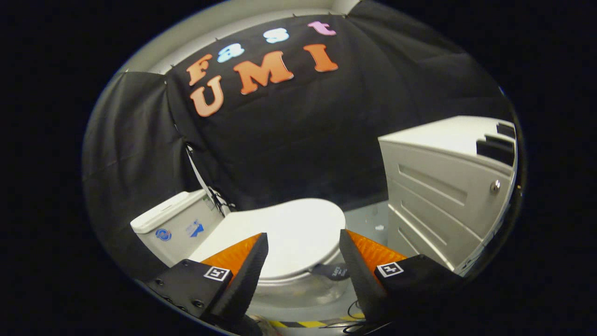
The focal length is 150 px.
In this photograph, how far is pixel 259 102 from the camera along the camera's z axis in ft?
3.174

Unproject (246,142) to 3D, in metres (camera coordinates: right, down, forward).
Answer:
(-0.449, -0.250, 1.121)

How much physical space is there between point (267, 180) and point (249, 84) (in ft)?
3.005

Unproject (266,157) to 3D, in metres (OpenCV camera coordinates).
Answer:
(-0.293, -0.114, 1.172)

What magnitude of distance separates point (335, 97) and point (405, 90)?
646 millimetres

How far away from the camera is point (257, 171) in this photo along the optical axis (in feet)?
4.104

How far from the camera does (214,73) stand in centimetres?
79.5

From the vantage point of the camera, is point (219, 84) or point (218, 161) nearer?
point (219, 84)

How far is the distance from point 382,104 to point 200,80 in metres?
1.526

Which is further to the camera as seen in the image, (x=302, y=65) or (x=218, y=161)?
(x=218, y=161)

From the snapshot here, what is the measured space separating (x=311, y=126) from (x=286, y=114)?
0.658 feet

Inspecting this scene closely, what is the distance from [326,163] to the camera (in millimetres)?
1153

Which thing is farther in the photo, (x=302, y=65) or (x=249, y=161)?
(x=249, y=161)

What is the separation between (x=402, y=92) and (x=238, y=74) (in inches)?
51.24

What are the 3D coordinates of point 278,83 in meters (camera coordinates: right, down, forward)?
(-0.176, -0.718, 0.889)

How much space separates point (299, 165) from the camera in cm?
118.0

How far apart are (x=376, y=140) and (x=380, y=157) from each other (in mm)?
166

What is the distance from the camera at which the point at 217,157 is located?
1.234 metres

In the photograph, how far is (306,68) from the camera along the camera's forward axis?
2.693 ft

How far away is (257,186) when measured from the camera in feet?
4.371

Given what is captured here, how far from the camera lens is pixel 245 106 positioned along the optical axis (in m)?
0.988
